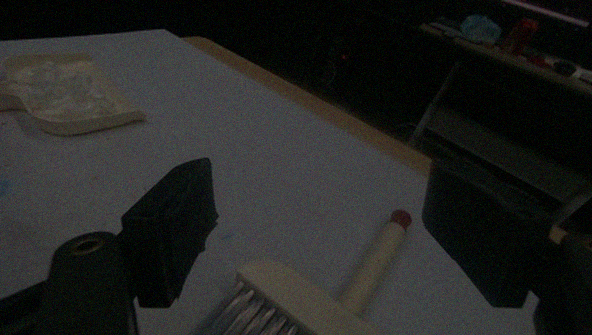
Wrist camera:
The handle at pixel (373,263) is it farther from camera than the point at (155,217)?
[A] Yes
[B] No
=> A
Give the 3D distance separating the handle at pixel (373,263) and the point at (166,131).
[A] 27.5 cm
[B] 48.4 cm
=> A
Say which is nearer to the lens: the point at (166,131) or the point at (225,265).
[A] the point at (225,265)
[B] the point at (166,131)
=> A
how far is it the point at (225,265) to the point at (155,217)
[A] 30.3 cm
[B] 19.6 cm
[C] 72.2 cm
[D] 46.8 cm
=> B
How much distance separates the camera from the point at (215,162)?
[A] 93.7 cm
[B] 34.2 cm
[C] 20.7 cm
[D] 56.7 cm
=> B
